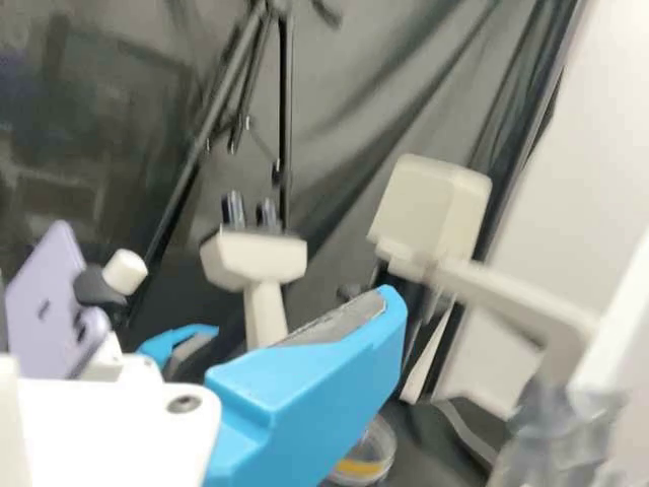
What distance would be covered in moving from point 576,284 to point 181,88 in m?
1.11

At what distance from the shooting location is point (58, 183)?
87.7cm

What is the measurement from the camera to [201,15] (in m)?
0.89

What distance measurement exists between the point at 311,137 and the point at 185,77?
0.31m

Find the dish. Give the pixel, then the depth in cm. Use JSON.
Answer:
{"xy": [367, 453], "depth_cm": 43.1}

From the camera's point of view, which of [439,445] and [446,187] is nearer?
[446,187]

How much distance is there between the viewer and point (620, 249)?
3.798 ft

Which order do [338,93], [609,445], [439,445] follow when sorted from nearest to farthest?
[609,445]
[439,445]
[338,93]

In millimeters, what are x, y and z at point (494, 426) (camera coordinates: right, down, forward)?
(325, 361, 875)

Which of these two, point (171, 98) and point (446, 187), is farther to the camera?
point (171, 98)

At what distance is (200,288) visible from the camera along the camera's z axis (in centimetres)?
103.6

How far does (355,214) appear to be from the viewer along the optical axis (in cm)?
123.4

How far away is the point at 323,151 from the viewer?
3.611ft

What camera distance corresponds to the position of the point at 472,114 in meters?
1.32

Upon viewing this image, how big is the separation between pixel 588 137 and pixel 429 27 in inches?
21.10

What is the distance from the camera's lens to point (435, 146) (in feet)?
4.23

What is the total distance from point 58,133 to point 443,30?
93.7 cm

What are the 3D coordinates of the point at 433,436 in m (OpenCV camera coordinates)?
(0.190, 0.351, 0.806)
